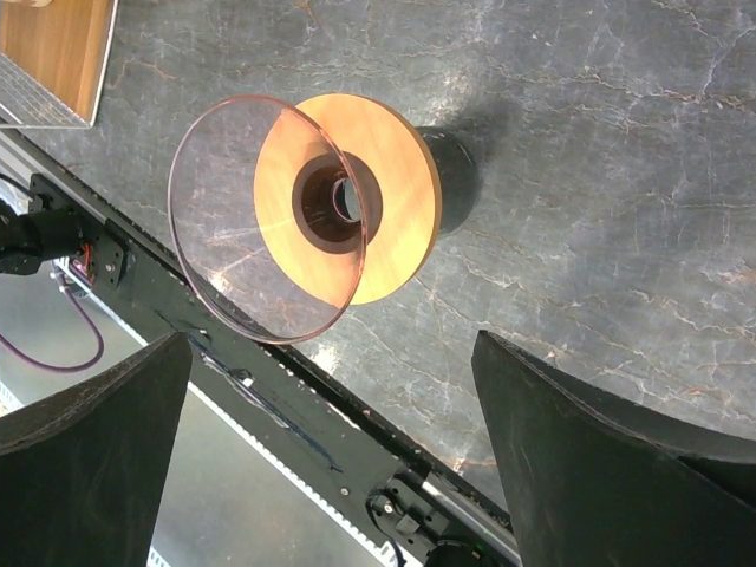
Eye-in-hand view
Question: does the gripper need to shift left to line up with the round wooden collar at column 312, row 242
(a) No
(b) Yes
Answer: b

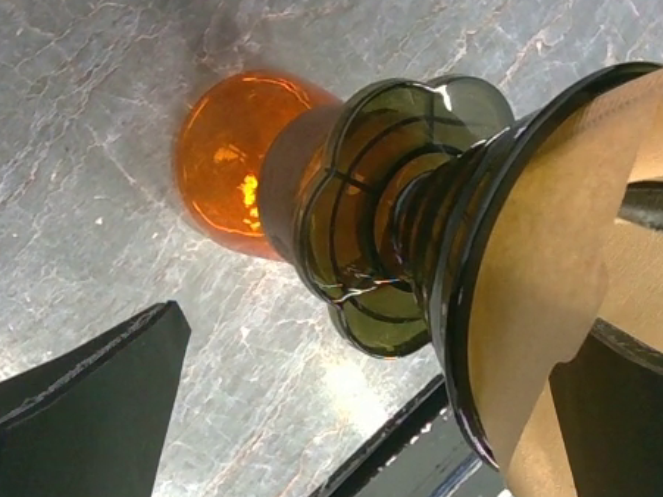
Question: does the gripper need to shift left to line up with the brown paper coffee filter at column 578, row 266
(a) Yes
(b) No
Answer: b

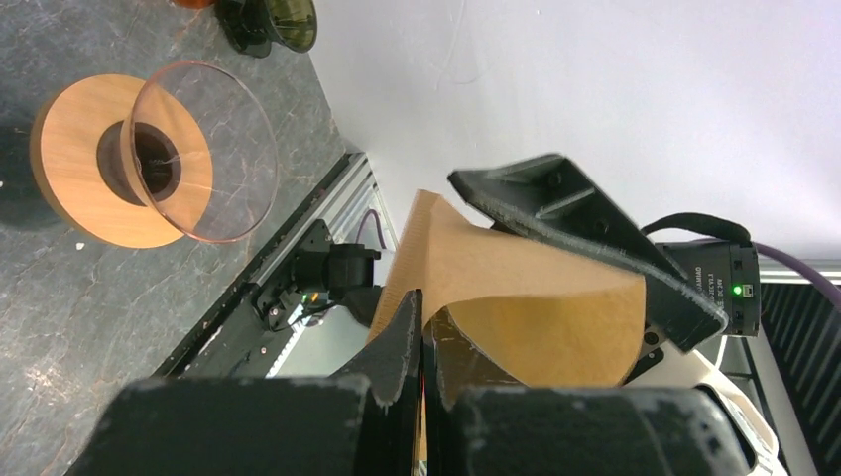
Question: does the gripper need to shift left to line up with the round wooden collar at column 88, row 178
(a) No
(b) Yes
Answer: b

